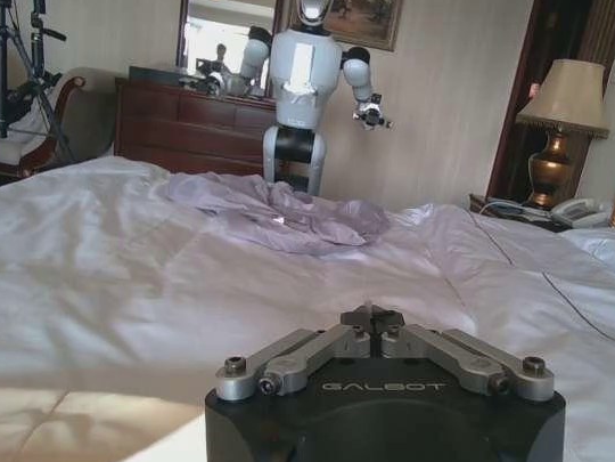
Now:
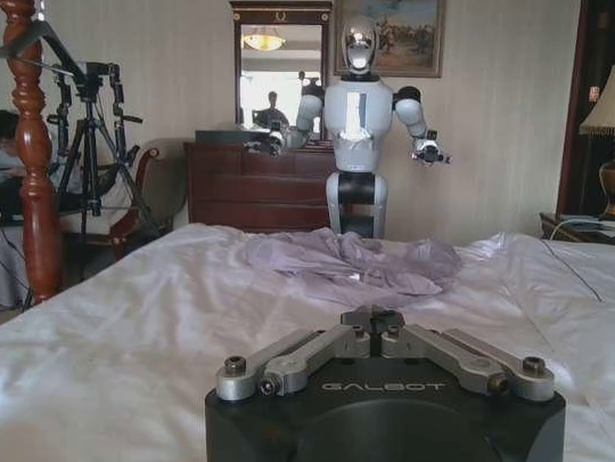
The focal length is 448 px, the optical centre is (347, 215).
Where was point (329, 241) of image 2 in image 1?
[259, 187]
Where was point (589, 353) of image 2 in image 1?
[495, 305]
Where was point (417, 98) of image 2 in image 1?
[366, 60]
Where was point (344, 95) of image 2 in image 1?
[292, 44]
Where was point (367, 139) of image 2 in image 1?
[311, 95]
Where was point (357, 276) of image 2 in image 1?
[281, 220]
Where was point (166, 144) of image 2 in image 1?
[95, 75]
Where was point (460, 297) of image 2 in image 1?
[383, 252]
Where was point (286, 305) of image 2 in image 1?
[204, 240]
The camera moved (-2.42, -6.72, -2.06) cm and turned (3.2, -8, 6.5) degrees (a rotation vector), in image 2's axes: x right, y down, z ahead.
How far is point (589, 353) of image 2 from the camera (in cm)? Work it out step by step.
In image 1: (495, 305)
Lens distortion: small
Without the rotation = (495, 305) rotated by (-3.2, 8, -6.5) degrees = (582, 315)
Disparity in y = 315 - 353 = -38 px
Pixels from centre = 315 - 215 = 100 px
Depth = (focal length * move down - pixels from centre * move ahead) / disparity = (448 * (-6.72) - 100 * (-2.06)) / (-38) = (-3010.56 - (-206)) / (-38) = -2804.56 / (-38) = 73.8 cm
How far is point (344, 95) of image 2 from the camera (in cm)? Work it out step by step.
In image 1: (292, 44)
Lens distortion: small
Without the rotation = (292, 44) rotated by (-3.2, 8, -6.5) degrees = (338, 77)
Disparity in y = 77 - 95 = -18 px
Pixels from centre = 77 - 215 = -138 px
Depth = (focal length * move down - pixels from centre * move ahead) / disparity = (448 * (-6.72) - (-138) * (-2.06)) / (-18) = (-3010.56 - 284.28) / (-18) = -3294.84 / (-18) = 183.0 cm
